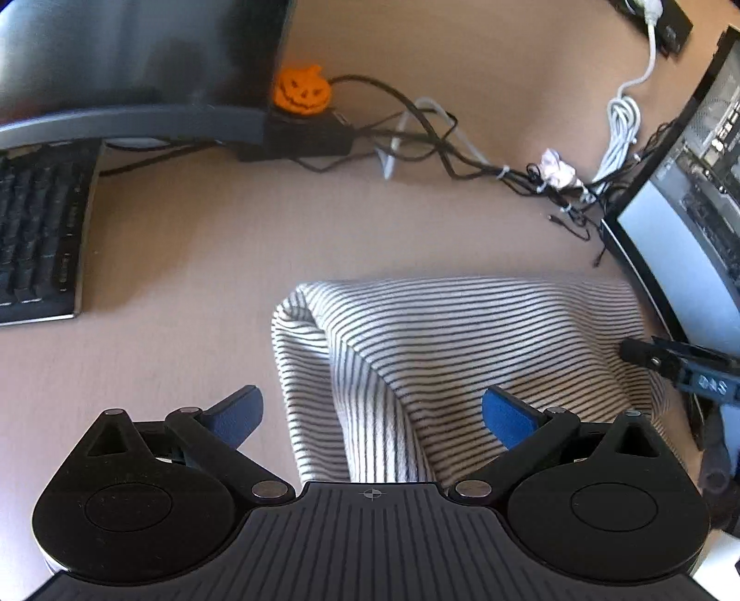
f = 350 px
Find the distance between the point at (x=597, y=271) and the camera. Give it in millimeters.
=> 361 millimeters
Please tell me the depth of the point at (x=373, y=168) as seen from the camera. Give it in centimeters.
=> 32.4 centimeters
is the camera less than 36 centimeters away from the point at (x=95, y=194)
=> yes
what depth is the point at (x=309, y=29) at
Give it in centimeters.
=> 24.7 centimeters
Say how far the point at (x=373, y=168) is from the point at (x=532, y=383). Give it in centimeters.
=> 25.1 centimeters
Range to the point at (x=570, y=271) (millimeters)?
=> 338 millimeters
